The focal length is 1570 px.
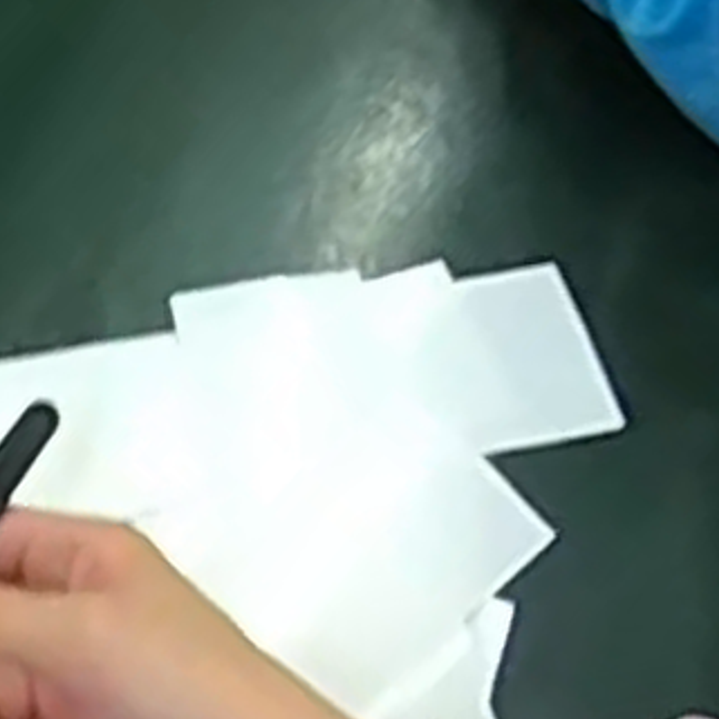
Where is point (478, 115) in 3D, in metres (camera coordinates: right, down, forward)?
(0.042, -0.087, 0.557)

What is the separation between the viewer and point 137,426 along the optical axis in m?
0.48

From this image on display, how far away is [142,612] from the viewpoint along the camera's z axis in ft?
1.19

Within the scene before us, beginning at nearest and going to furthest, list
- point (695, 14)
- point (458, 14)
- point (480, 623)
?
point (480, 623) → point (695, 14) → point (458, 14)

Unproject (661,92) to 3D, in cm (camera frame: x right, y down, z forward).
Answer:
(10.7, -9.4, 55.9)

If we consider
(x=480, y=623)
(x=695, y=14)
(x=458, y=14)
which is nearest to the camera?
(x=480, y=623)

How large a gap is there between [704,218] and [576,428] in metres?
0.10

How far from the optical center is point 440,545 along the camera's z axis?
1.542ft

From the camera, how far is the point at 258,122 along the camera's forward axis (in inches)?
22.35

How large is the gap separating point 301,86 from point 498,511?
0.19m

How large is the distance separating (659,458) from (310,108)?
0.586 ft

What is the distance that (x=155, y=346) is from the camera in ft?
1.62

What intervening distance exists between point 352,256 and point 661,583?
0.14 meters

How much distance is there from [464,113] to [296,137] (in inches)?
2.38

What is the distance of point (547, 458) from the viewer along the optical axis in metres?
0.49

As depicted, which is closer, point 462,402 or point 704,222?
point 462,402

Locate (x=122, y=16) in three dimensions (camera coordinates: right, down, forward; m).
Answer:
(-0.090, -0.129, 0.581)

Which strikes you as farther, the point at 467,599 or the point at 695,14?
the point at 695,14

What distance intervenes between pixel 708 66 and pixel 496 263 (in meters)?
0.10

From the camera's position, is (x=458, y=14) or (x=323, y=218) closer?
(x=323, y=218)

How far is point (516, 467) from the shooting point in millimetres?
486

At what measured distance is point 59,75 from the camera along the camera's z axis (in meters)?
0.56

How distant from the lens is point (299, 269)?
53.1 centimetres
